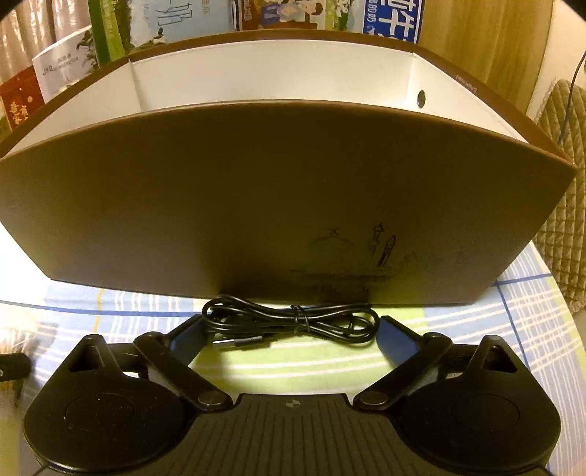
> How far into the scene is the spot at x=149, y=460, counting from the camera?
34mm
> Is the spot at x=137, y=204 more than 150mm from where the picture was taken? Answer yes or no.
No
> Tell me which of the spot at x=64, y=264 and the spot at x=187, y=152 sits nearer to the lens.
The spot at x=187, y=152
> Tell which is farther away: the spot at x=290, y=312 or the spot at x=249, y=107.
The spot at x=290, y=312
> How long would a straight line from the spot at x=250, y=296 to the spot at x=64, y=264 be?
138mm
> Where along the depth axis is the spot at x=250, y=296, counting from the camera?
158mm
